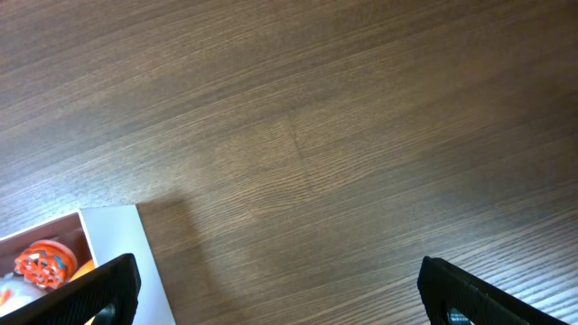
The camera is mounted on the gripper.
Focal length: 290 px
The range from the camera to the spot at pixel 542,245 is 32.3 centimeters.
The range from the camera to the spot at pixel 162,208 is 34.3 centimeters.
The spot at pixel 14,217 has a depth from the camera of 34.9 centimeters.
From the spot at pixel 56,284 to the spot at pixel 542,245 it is 53.3 centimeters.
